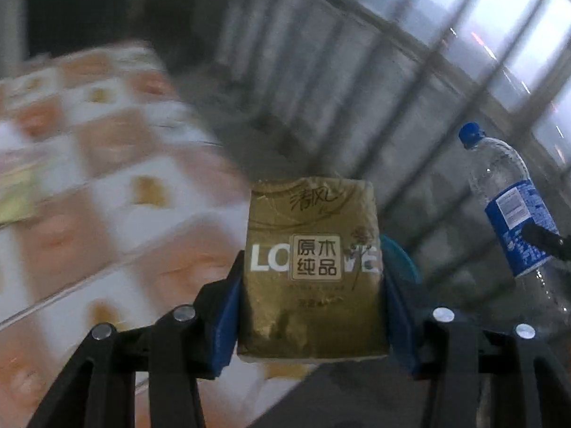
How wide does the gold tissue pack measure?
1. 53 mm 2. 36 mm
Answer: 1. 53 mm
depth of the gold tissue pack
1. 73 mm 2. 109 mm 3. 162 mm
Answer: 2. 109 mm
How far away does the railing sit from the point where this was shot?
1. 2801 mm 2. 1964 mm 3. 1377 mm 4. 965 mm
Answer: 4. 965 mm
